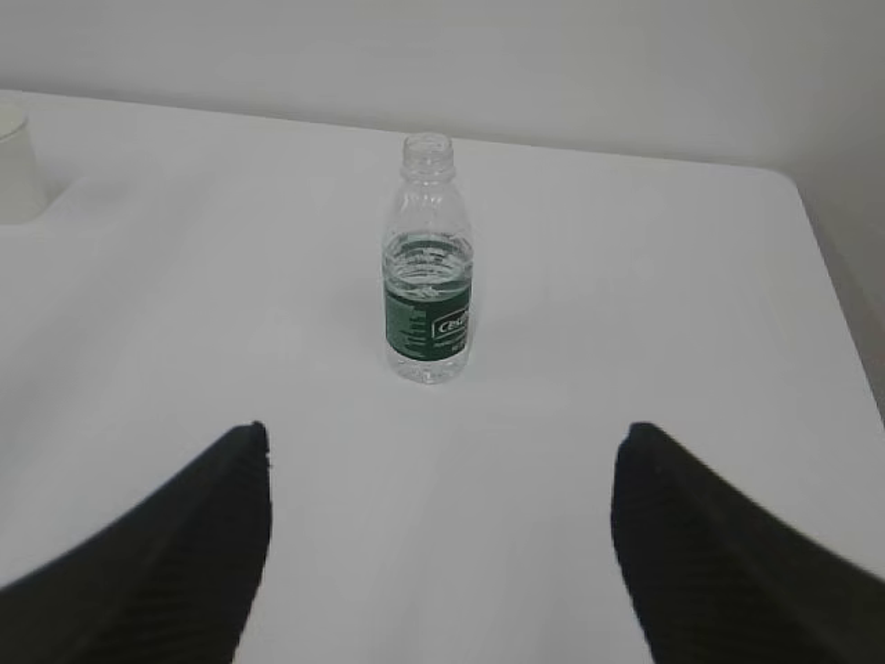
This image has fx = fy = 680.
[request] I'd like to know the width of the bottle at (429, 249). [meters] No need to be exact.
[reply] 0.06 m.
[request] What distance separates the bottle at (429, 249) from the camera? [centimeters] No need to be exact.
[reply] 42 cm.
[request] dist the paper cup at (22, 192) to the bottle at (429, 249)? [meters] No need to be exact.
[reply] 0.41 m.
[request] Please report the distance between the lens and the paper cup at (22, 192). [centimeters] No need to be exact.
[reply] 60 cm.
